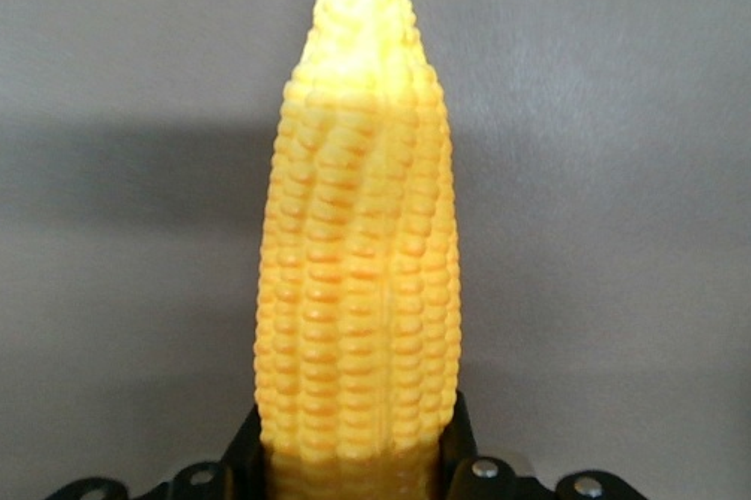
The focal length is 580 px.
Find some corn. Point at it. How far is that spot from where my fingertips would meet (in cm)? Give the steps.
Where the fingertips would meet: pixel (361, 420), depth: about 16.4 cm
Corn: pixel (357, 311), depth: about 12.1 cm
Forward = object depth - fingertip depth = 12.1 - 16.4 = -4.3 cm
Right of the fingertips: about 0.2 cm
Down from the fingertips: about -3.9 cm
Total distance = sqrt(forward^2 + right^2 + down^2) = sqrt((-4.3)^2 + 0.2^2 + (-3.9)^2) = 5.8 cm
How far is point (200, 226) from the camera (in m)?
0.16
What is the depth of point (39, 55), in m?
0.15
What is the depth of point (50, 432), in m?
0.17
